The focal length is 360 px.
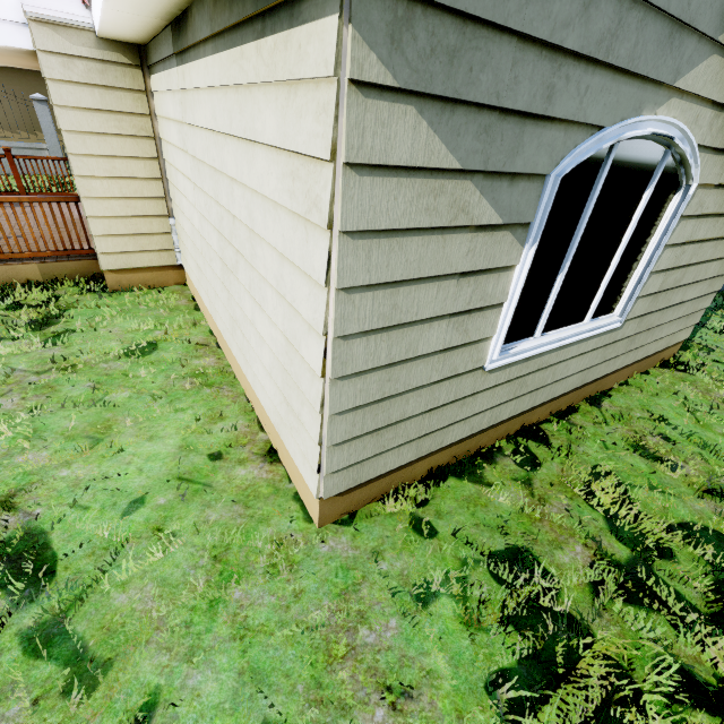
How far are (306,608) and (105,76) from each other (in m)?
6.05

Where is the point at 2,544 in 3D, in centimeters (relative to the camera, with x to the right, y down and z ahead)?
(-232, 118, 234)

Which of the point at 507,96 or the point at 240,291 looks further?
the point at 240,291

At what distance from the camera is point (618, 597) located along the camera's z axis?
7.97ft

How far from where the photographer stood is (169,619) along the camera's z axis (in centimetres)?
208

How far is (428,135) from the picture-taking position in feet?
4.87

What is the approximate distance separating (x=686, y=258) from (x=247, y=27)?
4.34 metres

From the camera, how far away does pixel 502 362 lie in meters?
2.75

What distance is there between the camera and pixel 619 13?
1.69 m

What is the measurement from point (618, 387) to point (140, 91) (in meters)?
7.17

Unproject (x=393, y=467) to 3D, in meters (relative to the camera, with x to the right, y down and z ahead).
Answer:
(0.23, 0.79, 2.70)

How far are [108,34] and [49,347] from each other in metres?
3.53

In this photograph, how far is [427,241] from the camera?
178 centimetres

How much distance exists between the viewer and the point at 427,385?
2.41m

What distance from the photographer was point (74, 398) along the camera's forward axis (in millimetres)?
3525

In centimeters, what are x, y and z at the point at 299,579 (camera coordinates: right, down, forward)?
(-40, 140, 233)

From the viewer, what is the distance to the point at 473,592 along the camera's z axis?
2338 mm

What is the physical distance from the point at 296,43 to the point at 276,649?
290cm

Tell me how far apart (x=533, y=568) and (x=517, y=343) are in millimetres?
1617

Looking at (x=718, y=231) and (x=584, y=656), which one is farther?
(x=718, y=231)

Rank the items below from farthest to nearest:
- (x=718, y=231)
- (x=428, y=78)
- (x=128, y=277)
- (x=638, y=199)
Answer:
(x=128, y=277) > (x=718, y=231) > (x=638, y=199) > (x=428, y=78)

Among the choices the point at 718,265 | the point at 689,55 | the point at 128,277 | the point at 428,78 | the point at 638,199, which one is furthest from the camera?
the point at 128,277

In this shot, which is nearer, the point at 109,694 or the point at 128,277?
the point at 109,694
